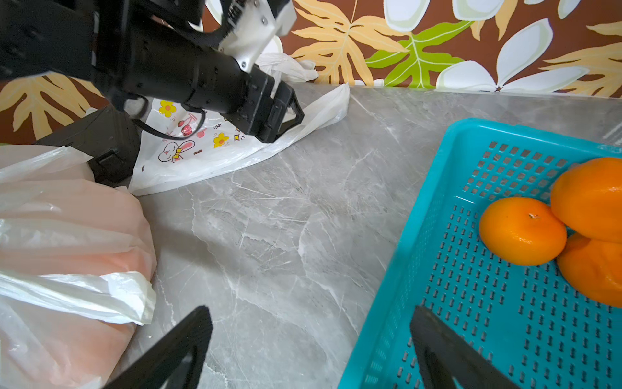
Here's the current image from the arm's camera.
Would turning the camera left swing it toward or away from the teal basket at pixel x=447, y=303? away from
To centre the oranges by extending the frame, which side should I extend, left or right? right
